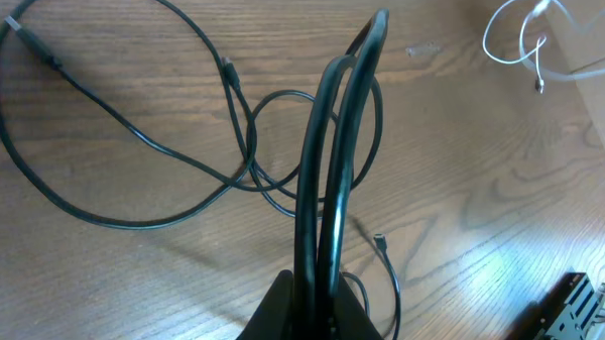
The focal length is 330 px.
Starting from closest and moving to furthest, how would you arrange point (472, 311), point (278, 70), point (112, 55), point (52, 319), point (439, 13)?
point (52, 319)
point (112, 55)
point (278, 70)
point (472, 311)
point (439, 13)

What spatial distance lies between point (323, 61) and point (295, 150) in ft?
0.415

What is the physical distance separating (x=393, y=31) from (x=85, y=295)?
475 millimetres

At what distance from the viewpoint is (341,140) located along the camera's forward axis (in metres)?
0.081

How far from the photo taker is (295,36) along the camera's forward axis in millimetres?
387

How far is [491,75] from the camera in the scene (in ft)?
1.904

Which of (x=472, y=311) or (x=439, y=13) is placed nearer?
(x=472, y=311)

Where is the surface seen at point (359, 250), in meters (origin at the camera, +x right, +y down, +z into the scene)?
(0.062, 0.088, 0.356)

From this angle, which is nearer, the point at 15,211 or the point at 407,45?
the point at 15,211

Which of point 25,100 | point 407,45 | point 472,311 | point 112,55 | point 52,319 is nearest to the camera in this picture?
point 52,319

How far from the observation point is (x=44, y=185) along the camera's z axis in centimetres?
24.0

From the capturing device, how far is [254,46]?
35.7cm

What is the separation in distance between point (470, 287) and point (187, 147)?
39.0cm

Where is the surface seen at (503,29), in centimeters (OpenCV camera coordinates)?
(40.6, -28.3, 64.7)

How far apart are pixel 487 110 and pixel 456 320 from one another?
1.136ft

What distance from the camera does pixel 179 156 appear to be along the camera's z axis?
29.0 centimetres

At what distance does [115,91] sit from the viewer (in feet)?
0.918

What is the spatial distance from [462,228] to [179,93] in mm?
391

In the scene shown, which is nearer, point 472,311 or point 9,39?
point 9,39

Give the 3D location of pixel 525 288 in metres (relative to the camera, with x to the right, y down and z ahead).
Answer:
(0.337, 0.178, 0.478)

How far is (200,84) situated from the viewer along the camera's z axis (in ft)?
1.039

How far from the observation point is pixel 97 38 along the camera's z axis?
283 millimetres

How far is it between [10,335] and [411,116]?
0.451 m
